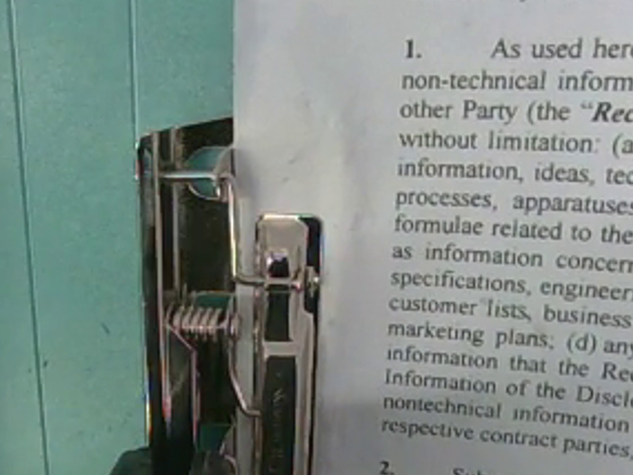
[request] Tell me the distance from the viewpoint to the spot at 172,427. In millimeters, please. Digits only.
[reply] 140
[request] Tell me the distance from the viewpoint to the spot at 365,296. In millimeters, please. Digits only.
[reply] 149
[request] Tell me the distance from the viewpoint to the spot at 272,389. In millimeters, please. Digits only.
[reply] 146
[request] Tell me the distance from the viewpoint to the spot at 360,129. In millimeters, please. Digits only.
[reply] 144
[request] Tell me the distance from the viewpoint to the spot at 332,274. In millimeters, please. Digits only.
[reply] 147
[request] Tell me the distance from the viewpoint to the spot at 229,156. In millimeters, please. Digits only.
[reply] 142
